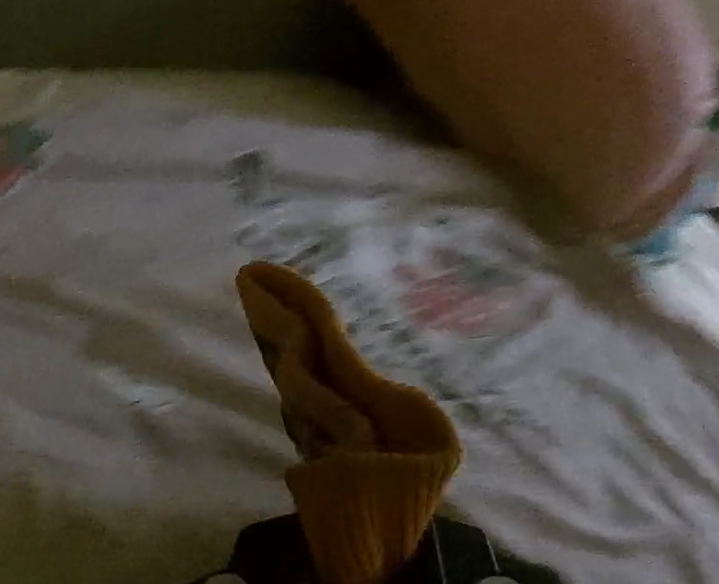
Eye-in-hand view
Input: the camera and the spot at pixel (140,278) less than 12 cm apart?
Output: No
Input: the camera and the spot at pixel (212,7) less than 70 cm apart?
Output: Yes
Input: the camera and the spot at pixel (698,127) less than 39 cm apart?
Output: No
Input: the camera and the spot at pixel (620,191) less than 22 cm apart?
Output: No
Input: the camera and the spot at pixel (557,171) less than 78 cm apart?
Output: Yes
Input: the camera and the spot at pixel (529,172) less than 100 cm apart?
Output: Yes
